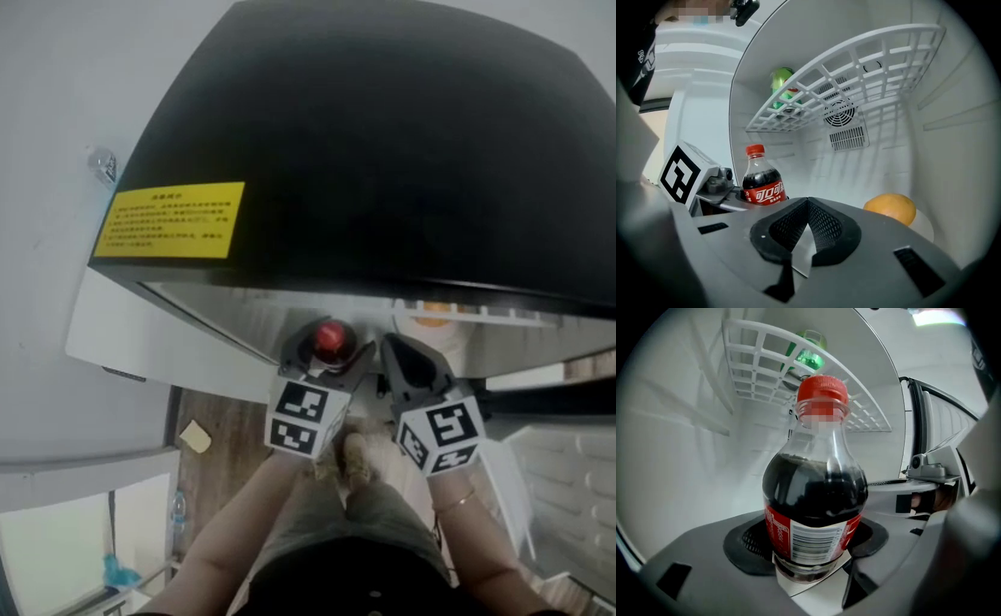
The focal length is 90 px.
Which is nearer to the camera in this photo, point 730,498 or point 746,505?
point 730,498

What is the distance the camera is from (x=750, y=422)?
0.554 feet

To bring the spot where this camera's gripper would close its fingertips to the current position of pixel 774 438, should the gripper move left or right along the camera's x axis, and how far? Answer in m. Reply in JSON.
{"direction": "left", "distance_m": 0.089}

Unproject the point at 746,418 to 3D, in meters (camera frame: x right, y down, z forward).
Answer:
(-0.133, -0.096, 0.162)

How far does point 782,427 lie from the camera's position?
8.26 inches

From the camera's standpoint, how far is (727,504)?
15.6cm

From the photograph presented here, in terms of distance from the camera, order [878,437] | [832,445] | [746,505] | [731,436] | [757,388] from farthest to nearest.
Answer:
[878,437], [746,505], [731,436], [757,388], [832,445]

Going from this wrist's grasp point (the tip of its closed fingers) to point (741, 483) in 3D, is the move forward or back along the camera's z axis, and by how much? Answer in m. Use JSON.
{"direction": "forward", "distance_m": 0.069}

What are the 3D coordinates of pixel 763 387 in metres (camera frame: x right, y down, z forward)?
(-0.073, -0.123, 0.114)

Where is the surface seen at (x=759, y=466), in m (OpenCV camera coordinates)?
(-0.114, 0.008, 0.197)

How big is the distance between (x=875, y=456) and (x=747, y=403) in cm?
35.9

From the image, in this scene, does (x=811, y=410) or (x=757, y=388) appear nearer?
(x=811, y=410)

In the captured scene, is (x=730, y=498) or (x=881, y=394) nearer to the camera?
(x=730, y=498)

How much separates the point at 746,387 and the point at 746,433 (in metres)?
0.094

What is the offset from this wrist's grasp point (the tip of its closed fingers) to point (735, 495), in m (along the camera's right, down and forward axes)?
(-0.178, 0.023, 0.064)

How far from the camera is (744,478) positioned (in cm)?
18.0

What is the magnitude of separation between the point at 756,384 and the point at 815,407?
0.407ft

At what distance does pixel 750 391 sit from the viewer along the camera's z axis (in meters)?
0.121

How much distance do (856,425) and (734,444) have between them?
30.7 cm

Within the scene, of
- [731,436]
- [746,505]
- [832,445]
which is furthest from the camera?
[746,505]

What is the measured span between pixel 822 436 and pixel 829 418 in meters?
0.016

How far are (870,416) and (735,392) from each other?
0.875 feet

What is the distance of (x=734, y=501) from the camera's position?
0.565 ft

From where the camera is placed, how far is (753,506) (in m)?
0.200

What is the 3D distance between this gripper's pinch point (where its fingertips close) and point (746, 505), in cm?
18.9

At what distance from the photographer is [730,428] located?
0.134 metres

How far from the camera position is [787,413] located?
0.209 m
